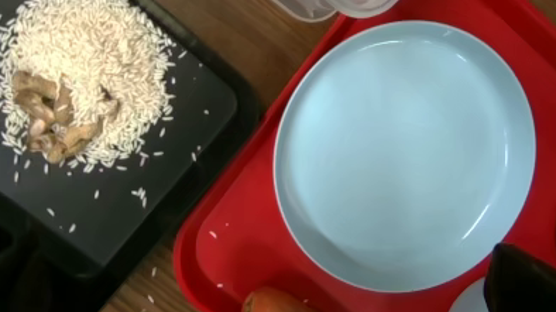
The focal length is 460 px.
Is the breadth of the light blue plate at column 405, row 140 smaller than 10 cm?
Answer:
Nope
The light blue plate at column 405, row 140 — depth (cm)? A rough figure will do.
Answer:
32 cm
